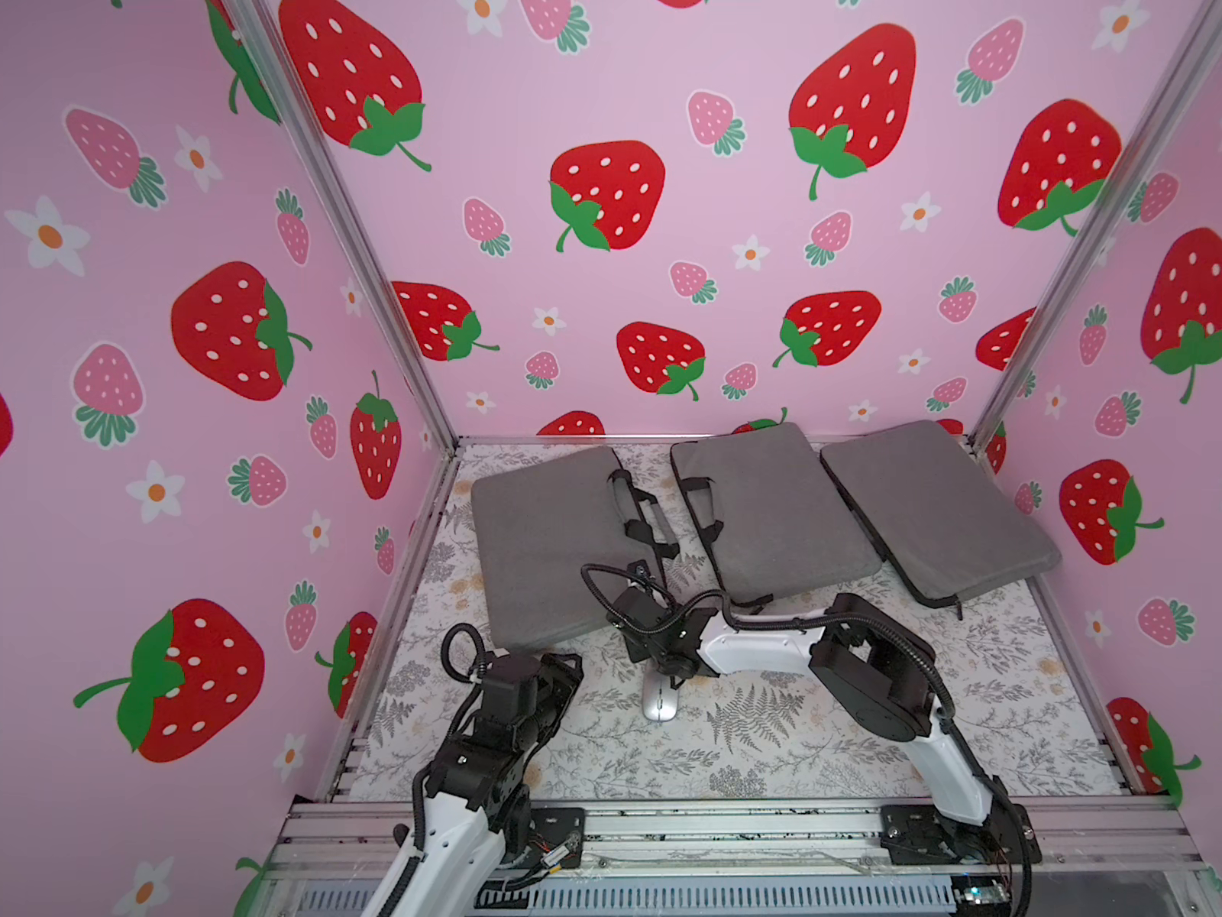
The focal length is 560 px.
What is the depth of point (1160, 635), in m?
0.795
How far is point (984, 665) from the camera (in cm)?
91.4
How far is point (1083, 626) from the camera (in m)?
0.952
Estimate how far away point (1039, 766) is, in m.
0.816
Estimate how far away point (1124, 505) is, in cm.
86.4
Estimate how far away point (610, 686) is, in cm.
89.0
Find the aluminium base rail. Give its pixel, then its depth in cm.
(1074, 850), 73.9 cm
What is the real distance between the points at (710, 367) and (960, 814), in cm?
84.6
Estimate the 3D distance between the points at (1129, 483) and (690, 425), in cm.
78.3
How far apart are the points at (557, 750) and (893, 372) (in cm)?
94.0
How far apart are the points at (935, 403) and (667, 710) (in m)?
0.853
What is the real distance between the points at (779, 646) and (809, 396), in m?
0.731
